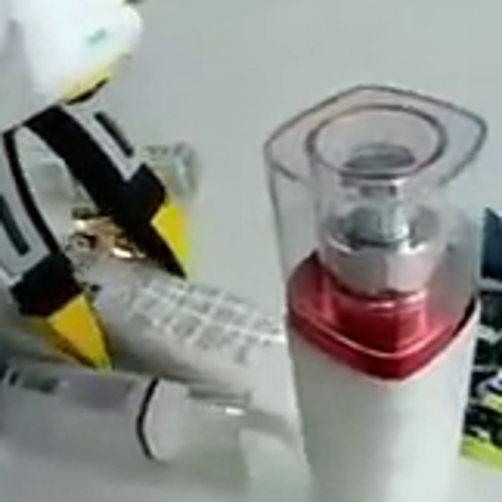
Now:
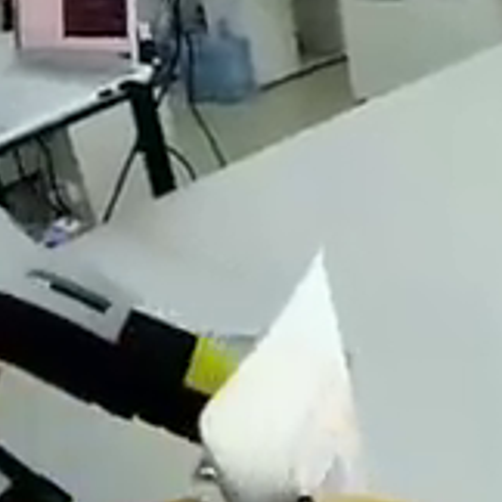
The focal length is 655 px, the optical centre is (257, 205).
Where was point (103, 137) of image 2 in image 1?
hidden
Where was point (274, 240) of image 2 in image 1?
[151, 75]
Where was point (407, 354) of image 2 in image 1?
[264, 163]
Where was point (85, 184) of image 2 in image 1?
out of view
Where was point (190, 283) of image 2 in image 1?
hidden
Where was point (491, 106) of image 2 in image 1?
out of view
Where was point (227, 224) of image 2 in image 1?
hidden
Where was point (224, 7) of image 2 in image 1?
out of view
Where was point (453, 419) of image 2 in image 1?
hidden
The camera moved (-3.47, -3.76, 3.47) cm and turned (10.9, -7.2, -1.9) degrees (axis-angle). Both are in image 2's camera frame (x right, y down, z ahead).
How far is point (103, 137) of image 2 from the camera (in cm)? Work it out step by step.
Same point in image 1: hidden, so can't triangulate
Depth ~ 228.2 cm
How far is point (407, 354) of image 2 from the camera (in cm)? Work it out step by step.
Same point in image 1: (264, 163)
Lens distortion: too large to triangulate
Depth ~ 39.4 cm
